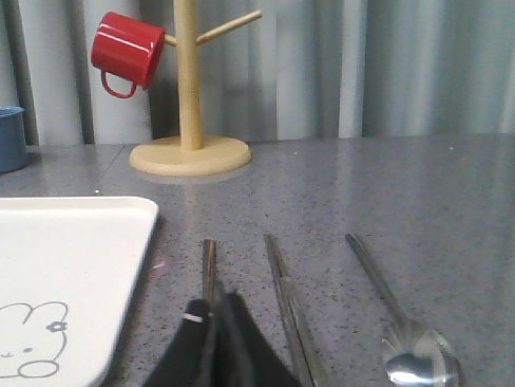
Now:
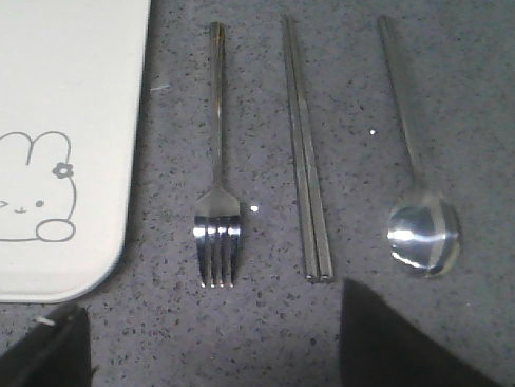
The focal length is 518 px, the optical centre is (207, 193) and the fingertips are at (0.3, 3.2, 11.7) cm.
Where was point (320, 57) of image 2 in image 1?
[299, 256]
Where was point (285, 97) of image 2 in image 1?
[270, 279]
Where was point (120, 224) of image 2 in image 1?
[104, 361]
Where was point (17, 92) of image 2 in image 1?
[27, 279]
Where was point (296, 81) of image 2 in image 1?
[278, 267]
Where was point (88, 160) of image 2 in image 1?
[82, 319]
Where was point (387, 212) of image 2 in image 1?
[380, 352]
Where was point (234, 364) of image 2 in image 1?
out of view
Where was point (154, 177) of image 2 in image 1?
[145, 331]
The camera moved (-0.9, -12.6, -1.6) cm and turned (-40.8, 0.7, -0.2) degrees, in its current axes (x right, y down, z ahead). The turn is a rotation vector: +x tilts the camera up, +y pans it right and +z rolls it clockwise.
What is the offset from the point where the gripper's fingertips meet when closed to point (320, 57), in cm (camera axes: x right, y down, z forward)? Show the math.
In image 1: (299, 256)
Lens distortion: small
Corrected for the turn = (299, 256) rotated by (40.8, -0.7, 0.2) degrees = (310, -154)
Parallax in y = -154 - 57 = -211 px
Pixels from centre = -154 - 193 = -347 px
Depth = (focal length * move down - pixels from centre * move ahead) / parallax = (518 * (-12.6) - (-347) * (-1.6)) / (-211) = (-6526.8 - 555.2) / (-211) = -7082 / (-211) = 33.6 cm
Right of the camera = (x - centre x) * depth / focal length = (320 - 207) * 33.6 / 518 = 7.3 cm
Down from the camera = (y - centre y) * depth / focal length = (57 - 193) * 33.6 / 518 = -8.8 cm
Offset = (right, down, depth) - fingertips = (7.3, -8.8, 33.6) - (0.3, 3.2, 11.7) = (7.0, -12.0, 21.9) cm
Is that point where the fingertips would close? no
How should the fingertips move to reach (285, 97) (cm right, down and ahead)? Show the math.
In image 1: (270, 279)
Lens distortion: small
Corrected for the turn = (270, 279) rotated by (40.8, -0.7, 0.2) degrees = (273, -122)
Parallax in y = -122 - 97 = -219 px
Pixels from centre = -122 - 193 = -315 px
Depth = (focal length * move down - pixels from centre * move ahead) / parallax = (518 * (-12.6) - (-315) * (-1.6)) / (-219) = (-6526.8 - 504) / (-219) = -7030.8 / (-219) = 32.1 cm
Right of the camera = (x - centre x) * depth / focal length = (285 - 207) * 32.1 / 518 = 4.8 cm
Down from the camera = (y - centre y) * depth / focal length = (97 - 193) * 32.1 / 518 = -5.9 cm
Offset = (right, down, depth) - fingertips = (4.8, -5.9, 32.1) - (0.3, 3.2, 11.7) = (4.5, -9.1, 20.4) cm
Is that point where the fingertips would close? no
